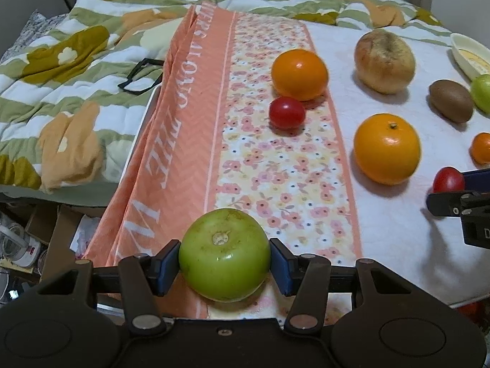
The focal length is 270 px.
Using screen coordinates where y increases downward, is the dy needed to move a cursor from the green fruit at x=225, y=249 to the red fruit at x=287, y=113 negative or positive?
Negative

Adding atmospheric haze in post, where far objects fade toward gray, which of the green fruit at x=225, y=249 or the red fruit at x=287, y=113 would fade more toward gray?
The red fruit

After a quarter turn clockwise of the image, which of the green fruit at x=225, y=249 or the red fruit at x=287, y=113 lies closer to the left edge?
The green fruit

